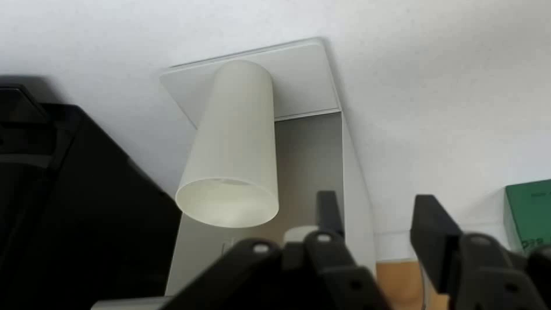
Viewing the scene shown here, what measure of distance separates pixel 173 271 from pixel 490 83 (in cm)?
38.4

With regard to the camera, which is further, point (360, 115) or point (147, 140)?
point (147, 140)

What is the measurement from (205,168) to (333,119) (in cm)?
18.3

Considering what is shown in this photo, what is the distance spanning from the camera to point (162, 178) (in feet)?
2.122

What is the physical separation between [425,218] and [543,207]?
20.40 inches

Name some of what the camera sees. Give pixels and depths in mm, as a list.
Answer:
- black machine (83,242): 504 mm
- white cup (234,137): 367 mm

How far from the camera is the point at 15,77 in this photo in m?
0.500

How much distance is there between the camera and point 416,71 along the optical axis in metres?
0.447

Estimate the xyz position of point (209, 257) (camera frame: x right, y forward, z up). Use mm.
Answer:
(-65, 421, -101)

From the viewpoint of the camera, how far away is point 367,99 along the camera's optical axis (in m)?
0.485

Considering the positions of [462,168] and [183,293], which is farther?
[462,168]

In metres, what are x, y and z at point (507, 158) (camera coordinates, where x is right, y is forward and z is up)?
(0.308, 0.552, -0.004)

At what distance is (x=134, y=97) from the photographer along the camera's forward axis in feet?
1.675

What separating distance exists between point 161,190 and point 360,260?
0.358 meters

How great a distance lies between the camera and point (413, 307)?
66.7 centimetres

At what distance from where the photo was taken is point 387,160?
1.878 feet

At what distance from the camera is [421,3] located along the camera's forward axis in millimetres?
385

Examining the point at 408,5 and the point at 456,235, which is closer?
the point at 456,235
